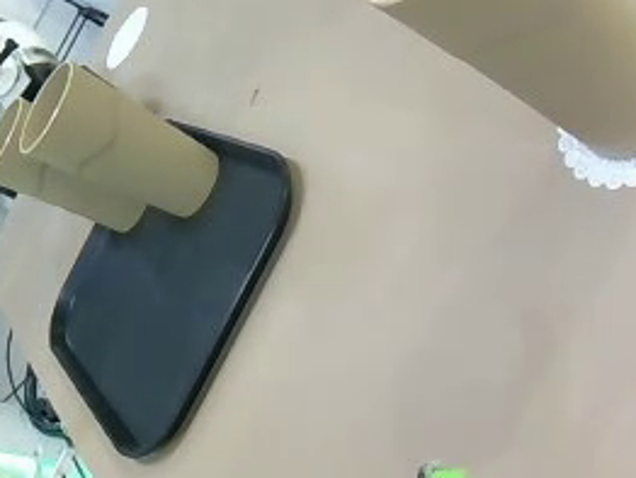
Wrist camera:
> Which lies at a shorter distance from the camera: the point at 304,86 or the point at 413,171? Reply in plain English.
The point at 413,171, by the look of it.
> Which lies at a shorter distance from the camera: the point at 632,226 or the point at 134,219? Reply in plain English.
The point at 632,226, by the look of it.
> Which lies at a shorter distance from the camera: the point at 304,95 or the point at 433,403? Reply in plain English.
The point at 433,403, by the look of it.
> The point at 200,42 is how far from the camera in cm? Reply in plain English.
Roughly 93.1 cm from the viewpoint.
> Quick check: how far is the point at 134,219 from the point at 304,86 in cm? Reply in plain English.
Best guess: 24.2 cm.
